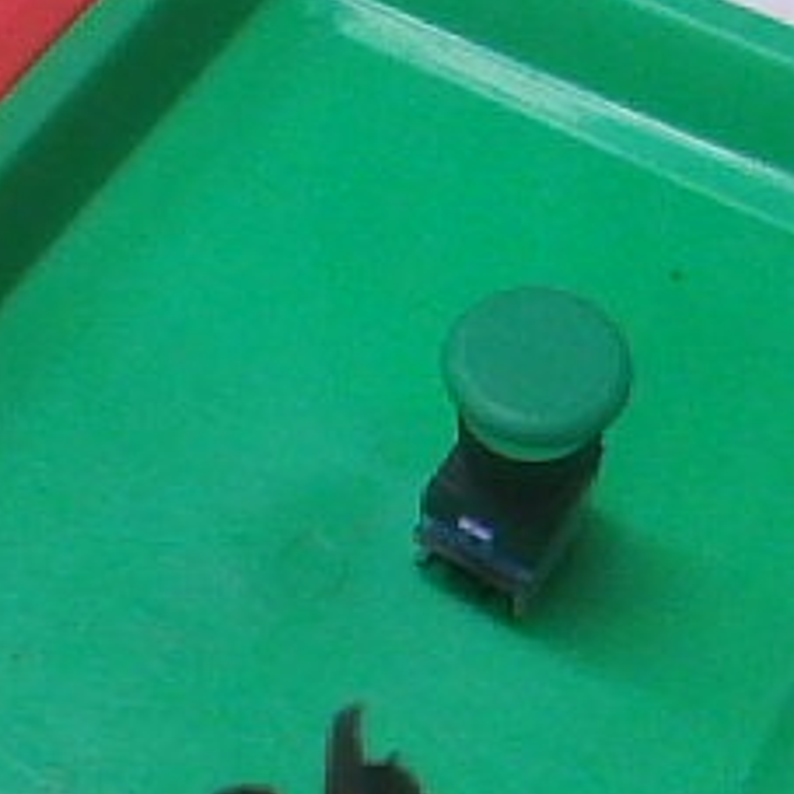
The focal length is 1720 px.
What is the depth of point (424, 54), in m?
0.491
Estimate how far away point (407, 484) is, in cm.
41.3
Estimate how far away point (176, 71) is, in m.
0.475
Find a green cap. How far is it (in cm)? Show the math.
Position in the image: (533, 355)
Opposite edges: (458, 411), (621, 330)
Span in pixels = sqrt((621 - 458)^2 + (411 - 330)^2) = 182 px
Physical span ≈ 3.8 cm
Distance from the camera = focal length * physical span / span in pixels = 1720 * 3.8 / 182 = 35.9 cm
